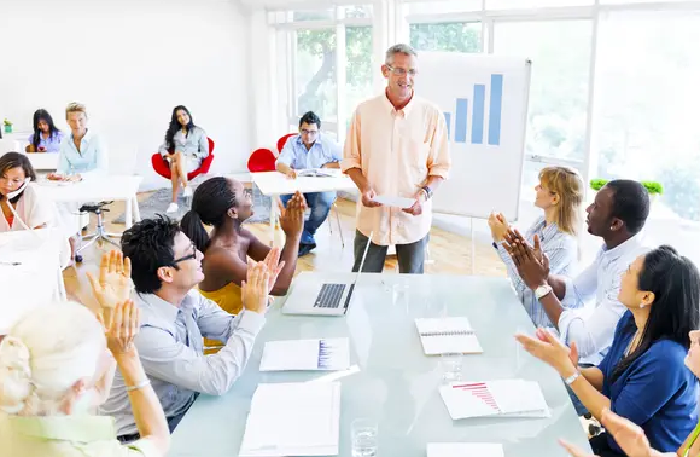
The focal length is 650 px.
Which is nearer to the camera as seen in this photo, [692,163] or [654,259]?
[654,259]

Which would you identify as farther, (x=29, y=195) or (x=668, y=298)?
(x=29, y=195)

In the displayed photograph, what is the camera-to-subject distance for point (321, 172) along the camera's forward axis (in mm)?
5776

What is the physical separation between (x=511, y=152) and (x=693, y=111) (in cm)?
167

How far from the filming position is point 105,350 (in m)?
1.54

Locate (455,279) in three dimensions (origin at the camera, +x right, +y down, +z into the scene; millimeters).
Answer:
(492, 238, 3011)

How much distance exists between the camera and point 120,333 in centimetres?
176

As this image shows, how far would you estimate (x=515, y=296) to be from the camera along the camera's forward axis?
9.20ft

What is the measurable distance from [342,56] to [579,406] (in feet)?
22.2

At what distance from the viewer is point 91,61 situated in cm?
866

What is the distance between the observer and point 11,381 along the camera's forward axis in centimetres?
134

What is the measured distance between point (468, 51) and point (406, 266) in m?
3.51

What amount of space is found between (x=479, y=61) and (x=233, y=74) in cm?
627

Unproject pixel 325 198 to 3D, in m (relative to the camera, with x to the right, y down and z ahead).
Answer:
(-0.23, -0.28, 6.23)

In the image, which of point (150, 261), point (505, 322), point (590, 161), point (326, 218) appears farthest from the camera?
point (326, 218)

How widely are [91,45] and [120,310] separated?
787cm

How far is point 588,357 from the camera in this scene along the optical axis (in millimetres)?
2594

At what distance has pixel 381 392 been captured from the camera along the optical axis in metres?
1.99

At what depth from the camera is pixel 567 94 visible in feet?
18.7

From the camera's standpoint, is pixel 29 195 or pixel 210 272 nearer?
pixel 210 272

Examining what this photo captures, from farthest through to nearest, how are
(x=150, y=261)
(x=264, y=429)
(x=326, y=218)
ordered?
1. (x=326, y=218)
2. (x=150, y=261)
3. (x=264, y=429)

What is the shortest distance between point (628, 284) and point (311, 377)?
1042 mm

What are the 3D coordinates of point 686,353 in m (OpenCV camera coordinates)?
(0.99, 0.37, 1.89)
